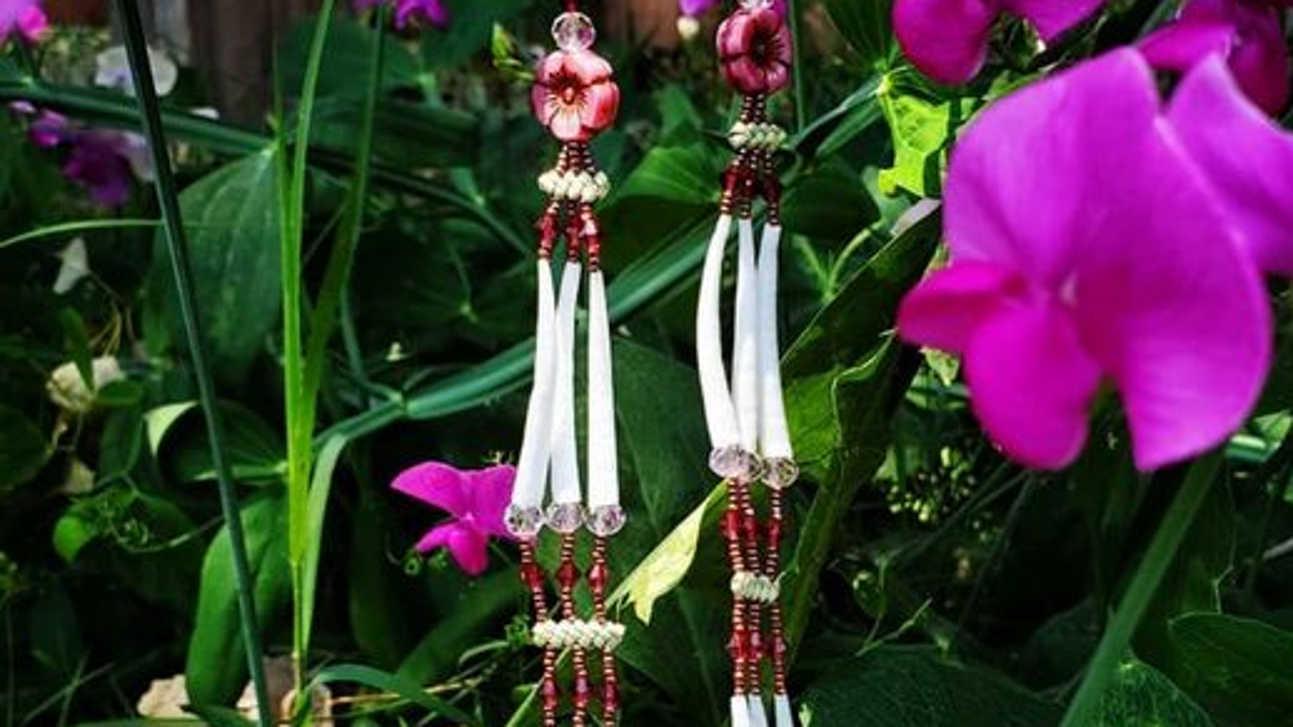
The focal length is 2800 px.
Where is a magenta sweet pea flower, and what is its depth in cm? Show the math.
Pixel: (1094, 273)
Opposite edges: (1029, 88), (1154, 468)
Size in pixels = √((1154 - 1029)² + (468 - 88)²) = 400 px
Physical size ≈ 3.1 cm
Distance = focal length · physical size / size in pixels = 2800 · 3.1 / 400 = 21.7 cm
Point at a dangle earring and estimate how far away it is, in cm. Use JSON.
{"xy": [755, 705], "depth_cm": 30.6}
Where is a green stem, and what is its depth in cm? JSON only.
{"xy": [188, 296], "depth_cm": 30.4}
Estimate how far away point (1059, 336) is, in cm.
21.8
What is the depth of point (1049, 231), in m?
0.219
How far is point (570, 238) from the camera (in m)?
0.311
